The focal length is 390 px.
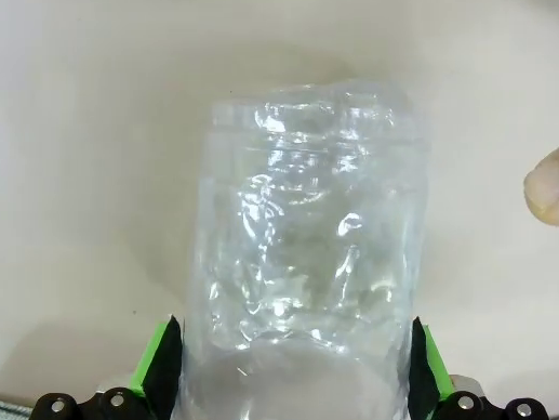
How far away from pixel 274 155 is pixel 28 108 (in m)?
0.095

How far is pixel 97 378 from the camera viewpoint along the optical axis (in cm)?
17.7

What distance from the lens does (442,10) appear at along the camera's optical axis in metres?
0.118

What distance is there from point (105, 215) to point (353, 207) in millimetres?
94

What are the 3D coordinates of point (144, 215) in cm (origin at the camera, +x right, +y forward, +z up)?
(-5.1, 14.3, -0.2)

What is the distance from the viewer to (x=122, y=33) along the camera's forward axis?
0.117m

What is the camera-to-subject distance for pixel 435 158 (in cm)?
13.8

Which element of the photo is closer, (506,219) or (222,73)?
(222,73)

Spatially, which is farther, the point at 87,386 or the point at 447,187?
the point at 87,386

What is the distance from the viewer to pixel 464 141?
13.6 cm

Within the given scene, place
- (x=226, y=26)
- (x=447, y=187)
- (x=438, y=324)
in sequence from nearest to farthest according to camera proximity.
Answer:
(x=226, y=26) → (x=447, y=187) → (x=438, y=324)

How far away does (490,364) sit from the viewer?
185 mm

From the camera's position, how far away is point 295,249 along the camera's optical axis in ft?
0.453

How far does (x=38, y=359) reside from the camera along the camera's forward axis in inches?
6.78

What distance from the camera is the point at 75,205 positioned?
0.459 ft

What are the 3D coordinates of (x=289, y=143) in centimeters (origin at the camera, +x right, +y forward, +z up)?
(0.3, 13.0, 2.2)

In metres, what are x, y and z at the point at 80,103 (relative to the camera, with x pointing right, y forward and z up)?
(-0.071, 0.125, 0.039)

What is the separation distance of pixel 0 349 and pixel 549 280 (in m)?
0.297

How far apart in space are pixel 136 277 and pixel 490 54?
0.165 m

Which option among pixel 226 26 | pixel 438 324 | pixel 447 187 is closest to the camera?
pixel 226 26

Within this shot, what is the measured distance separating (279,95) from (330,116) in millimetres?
18

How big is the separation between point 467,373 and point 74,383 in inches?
8.56

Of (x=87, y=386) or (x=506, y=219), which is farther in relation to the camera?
(x=87, y=386)
